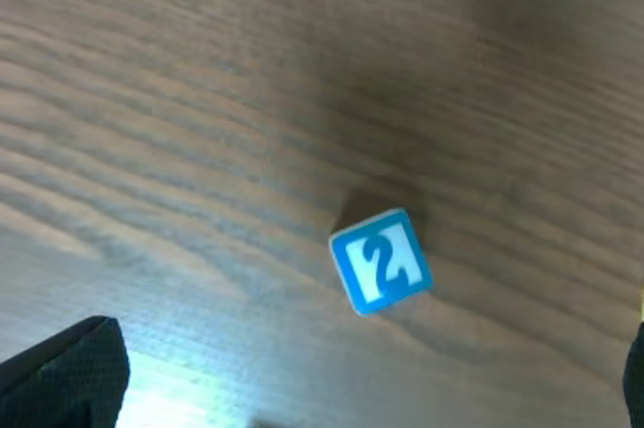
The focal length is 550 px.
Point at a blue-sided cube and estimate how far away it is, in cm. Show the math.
Position in the image: (376, 250)
Endpoints: (364, 220), (396, 300)
Apparent size = sqrt((396 - 364)^2 + (300 - 220)^2) = 86 px
Actual size ≈ 3.1 cm
Depth = focal length * actual size / apparent size = 550 * 3.1 / 86 = 19.8 cm
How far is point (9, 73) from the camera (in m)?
0.22
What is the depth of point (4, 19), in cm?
22.1
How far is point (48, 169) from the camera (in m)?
0.22
